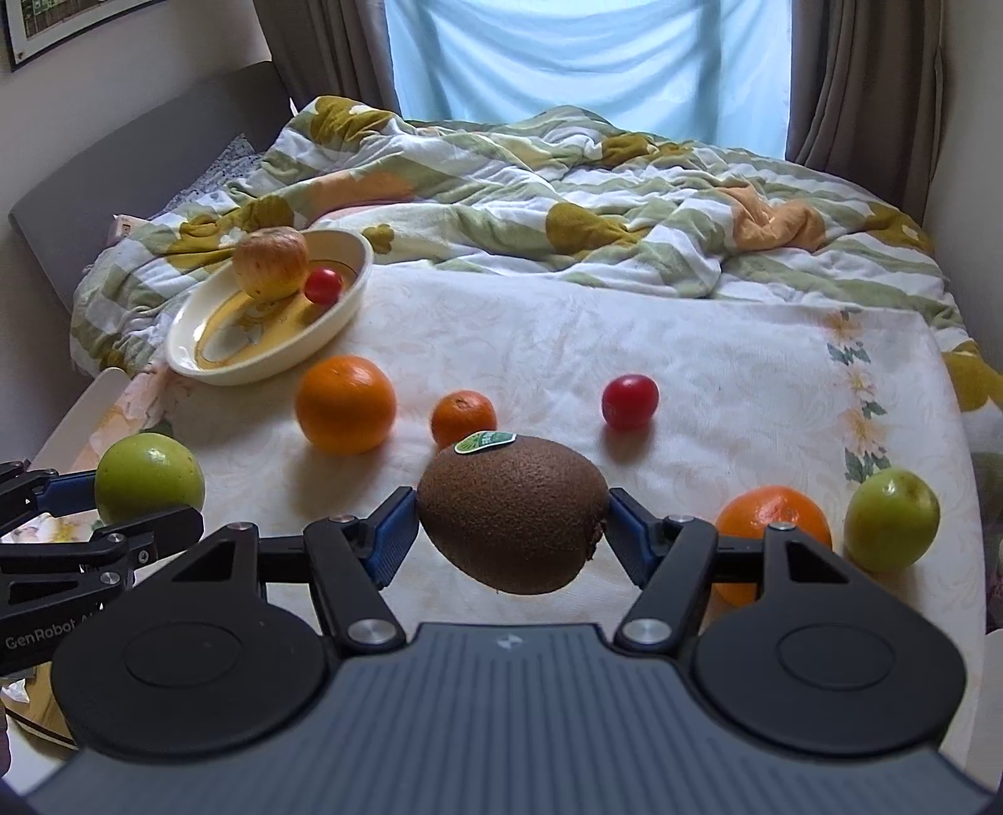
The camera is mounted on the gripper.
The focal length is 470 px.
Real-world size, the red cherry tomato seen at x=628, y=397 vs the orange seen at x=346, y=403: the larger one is the orange.
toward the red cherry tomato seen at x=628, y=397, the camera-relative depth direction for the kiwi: farther
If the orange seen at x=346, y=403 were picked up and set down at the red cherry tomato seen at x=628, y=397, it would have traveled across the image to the right.
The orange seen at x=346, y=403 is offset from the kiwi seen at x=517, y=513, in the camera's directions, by 86 mm to the left, 22 mm up and 121 mm forward.
